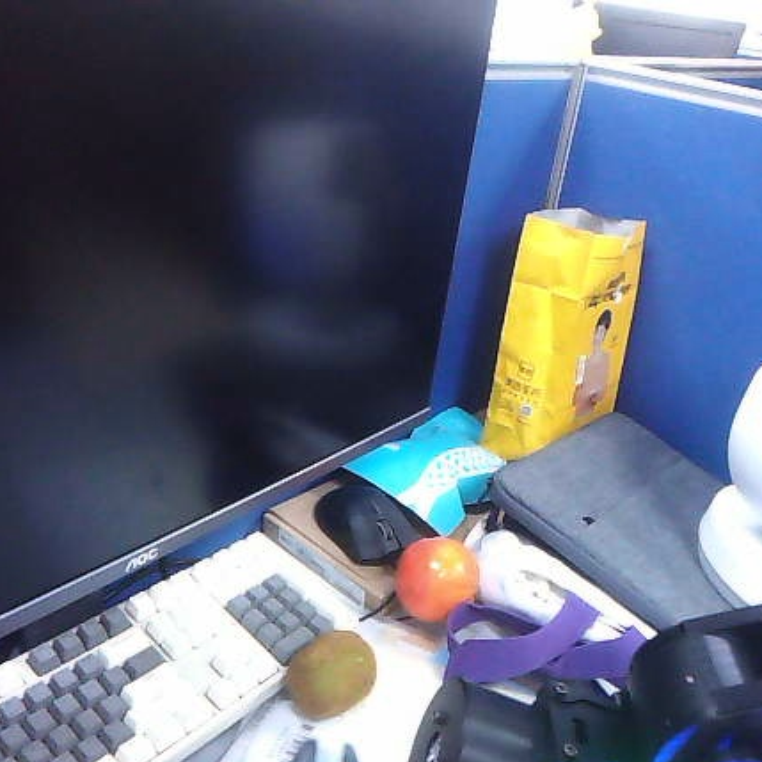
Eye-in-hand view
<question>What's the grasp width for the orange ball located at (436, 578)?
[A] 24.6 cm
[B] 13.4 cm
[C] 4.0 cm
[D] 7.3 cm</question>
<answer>D</answer>
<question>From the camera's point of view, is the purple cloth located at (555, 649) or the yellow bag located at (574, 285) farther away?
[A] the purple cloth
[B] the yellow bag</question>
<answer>B</answer>
